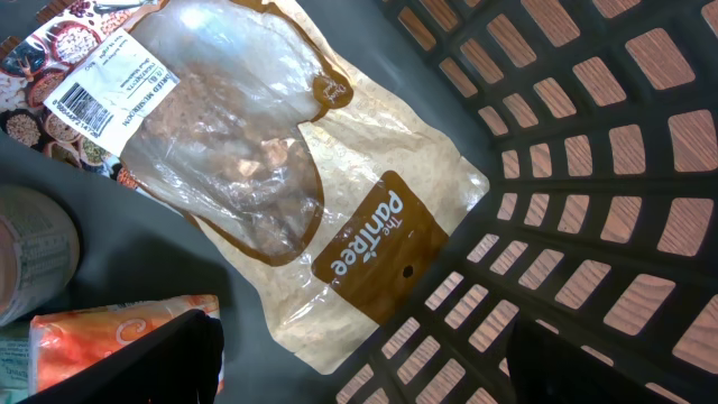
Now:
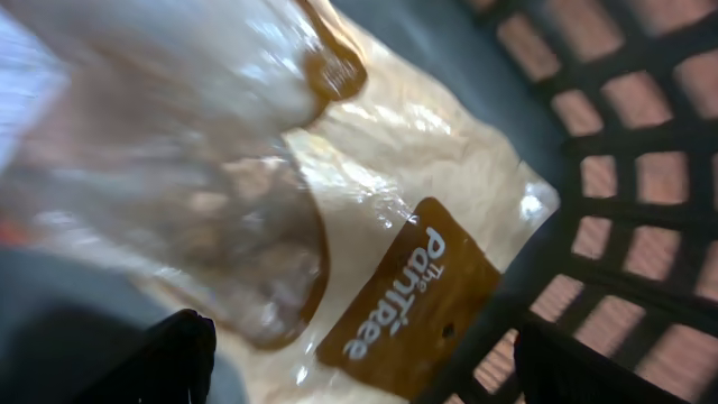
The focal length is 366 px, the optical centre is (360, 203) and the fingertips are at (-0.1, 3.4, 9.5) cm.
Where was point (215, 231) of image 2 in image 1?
[251, 184]
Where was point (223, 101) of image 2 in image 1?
[262, 104]
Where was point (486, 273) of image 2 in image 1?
[436, 232]
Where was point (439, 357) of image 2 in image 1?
[400, 294]
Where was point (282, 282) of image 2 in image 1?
[293, 218]
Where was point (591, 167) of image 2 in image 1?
[507, 159]
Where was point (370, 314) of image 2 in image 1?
[349, 244]
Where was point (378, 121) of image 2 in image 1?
[359, 122]
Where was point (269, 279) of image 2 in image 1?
[284, 216]
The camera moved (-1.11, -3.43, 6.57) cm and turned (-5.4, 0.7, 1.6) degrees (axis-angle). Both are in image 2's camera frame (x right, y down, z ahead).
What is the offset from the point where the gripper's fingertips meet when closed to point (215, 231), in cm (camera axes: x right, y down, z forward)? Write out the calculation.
Same point in image 1: (251, 184)
Lens distortion: small
Without the rotation = (251, 184) rotated by (5.4, -0.7, -1.6) degrees = (244, 152)
Disparity in y = 152 - 231 = -79 px
Pixels from centre = 152 - 203 = -51 px
Depth = (focal length * move down - pixels from centre * move ahead) / disparity = (366 * (-3.43) - (-51) * 6.57) / (-79) = (-1255.38 - (-335.07)) / (-79) = -920.31 / (-79) = 11.6 cm
Right of the camera = (x - centre x) * depth / focal length = (215 - 360) * 11.6 / 366 = -4.6 cm
Down from the camera = (y - centre y) * depth / focal length = (231 - 203) * 11.6 / 366 = 0.9 cm
From the fingertips = (right, down, depth) - fingertips = (-4.6, 0.9, 11.6) - (-0.1, 3.4, 9.5) = (-4.5, -2.5, 2.1) cm
Is that point where the fingertips would close? no
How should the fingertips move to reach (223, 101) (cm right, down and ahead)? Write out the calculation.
Same point in image 1: (262, 104)
Lens distortion: small
Without the rotation = (262, 104) rotated by (5.4, -0.7, -1.6) degrees = (251, 68)
Disparity in y = 68 - 101 = -33 px
Pixels from centre = 68 - 203 = -135 px
Depth = (focal length * move down - pixels from centre * move ahead) / disparity = (366 * (-3.43) - (-135) * 6.57) / (-33) = (-1255.38 - (-886.95)) / (-33) = -368.43 / (-33) = 11.2 cm
Right of the camera = (x - centre x) * depth / focal length = (223 - 360) * 11.2 / 366 = -4.2 cm
Down from the camera = (y - centre y) * depth / focal length = (101 - 203) * 11.2 / 366 = -3.1 cm
From the fingertips = (right, down, depth) - fingertips = (-4.2, -3.1, 11.2) - (-0.1, 3.4, 9.5) = (-4.1, -6.5, 1.7) cm
Is that point where the fingertips would close? no
